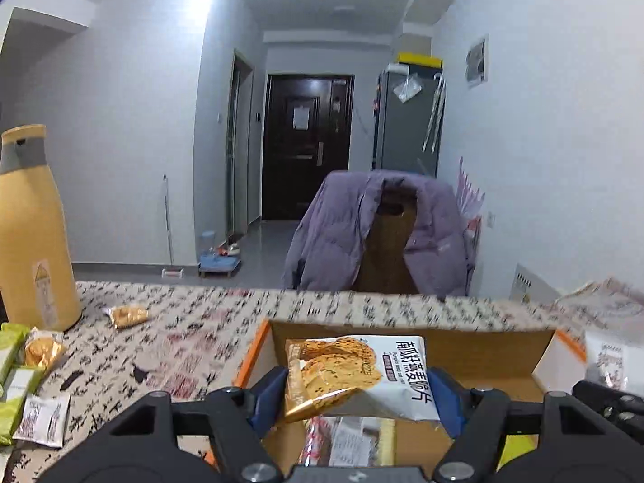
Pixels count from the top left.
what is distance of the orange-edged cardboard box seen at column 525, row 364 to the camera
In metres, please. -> 0.365m
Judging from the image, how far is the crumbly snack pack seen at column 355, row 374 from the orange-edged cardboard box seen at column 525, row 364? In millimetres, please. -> 305mm
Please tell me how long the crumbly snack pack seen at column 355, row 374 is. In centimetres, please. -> 6.0cm
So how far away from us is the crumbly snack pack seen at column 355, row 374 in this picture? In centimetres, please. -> 14.3cm
